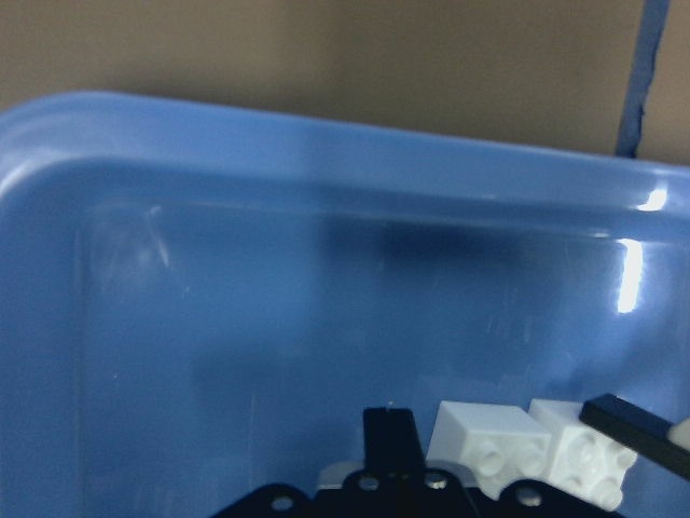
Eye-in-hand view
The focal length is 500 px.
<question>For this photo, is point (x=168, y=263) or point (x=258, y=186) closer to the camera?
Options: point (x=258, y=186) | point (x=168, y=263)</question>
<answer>point (x=258, y=186)</answer>
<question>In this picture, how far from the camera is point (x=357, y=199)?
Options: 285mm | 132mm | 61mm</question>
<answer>132mm</answer>
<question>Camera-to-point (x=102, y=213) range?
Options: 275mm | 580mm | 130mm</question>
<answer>130mm</answer>
